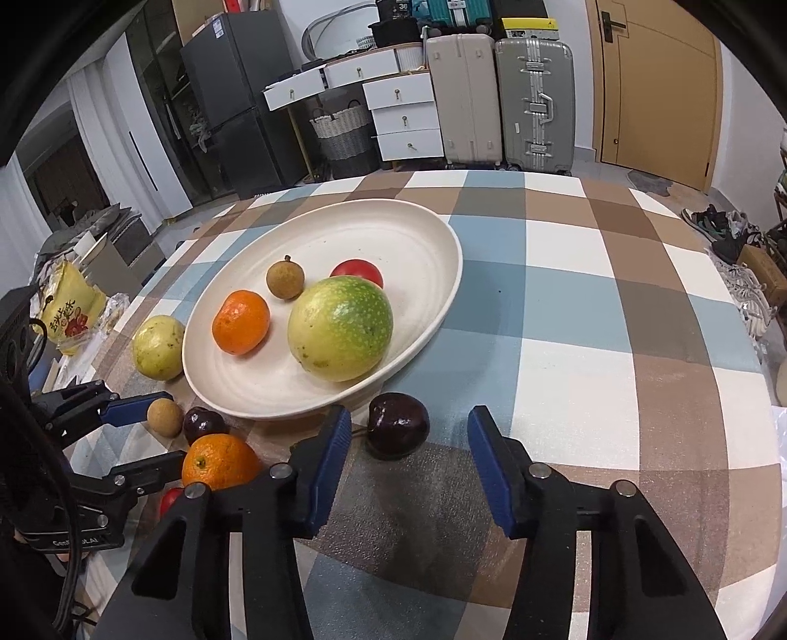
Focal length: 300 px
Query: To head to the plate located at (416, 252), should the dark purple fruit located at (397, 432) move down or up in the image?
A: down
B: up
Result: B
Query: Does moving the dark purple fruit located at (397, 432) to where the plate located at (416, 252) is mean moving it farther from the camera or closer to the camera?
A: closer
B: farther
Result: B
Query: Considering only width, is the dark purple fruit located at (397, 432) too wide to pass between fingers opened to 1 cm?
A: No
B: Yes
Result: B
